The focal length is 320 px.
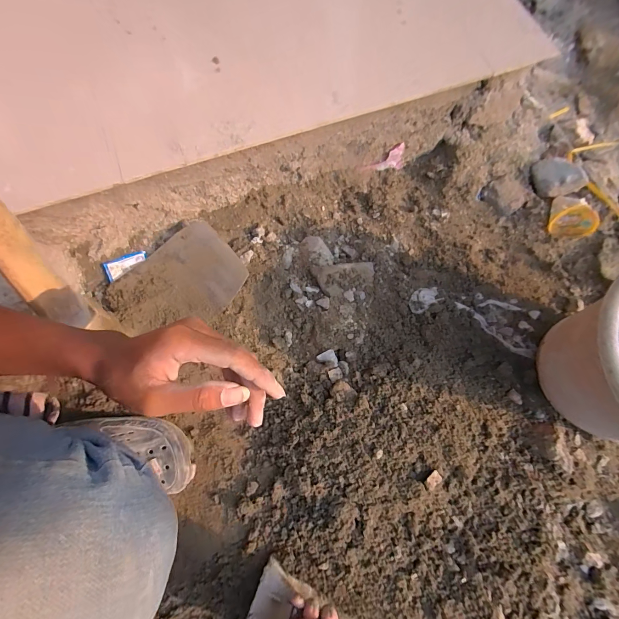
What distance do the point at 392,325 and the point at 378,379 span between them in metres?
0.099

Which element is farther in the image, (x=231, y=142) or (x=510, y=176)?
(x=510, y=176)

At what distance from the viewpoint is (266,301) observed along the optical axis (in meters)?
0.580

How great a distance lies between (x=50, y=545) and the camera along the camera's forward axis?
134 millimetres

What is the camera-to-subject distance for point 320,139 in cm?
54.1

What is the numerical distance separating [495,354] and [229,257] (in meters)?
0.476

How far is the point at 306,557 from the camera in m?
0.446

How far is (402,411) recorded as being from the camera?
491 mm

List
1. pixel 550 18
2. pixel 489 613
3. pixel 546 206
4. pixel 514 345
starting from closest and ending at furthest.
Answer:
pixel 489 613 → pixel 514 345 → pixel 546 206 → pixel 550 18

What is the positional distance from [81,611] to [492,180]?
0.774m

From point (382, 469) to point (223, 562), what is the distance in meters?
0.261

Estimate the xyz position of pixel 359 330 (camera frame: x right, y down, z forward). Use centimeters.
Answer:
(8.7, 3.6, 55.7)

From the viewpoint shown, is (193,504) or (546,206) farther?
(546,206)

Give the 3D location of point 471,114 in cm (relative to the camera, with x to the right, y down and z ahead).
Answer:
(29.7, -35.7, 58.6)

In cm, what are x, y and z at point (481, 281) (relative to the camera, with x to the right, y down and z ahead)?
(31.7, -5.1, 58.8)

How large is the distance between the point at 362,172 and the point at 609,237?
0.480m

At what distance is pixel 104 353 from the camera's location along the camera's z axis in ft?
0.823

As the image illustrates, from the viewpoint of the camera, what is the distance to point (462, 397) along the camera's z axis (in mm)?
508

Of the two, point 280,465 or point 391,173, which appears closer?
point 280,465

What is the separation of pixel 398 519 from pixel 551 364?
32.2cm

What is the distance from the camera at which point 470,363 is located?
52.2cm

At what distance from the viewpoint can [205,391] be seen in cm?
23.6

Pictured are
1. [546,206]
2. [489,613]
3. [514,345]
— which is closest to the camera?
[489,613]
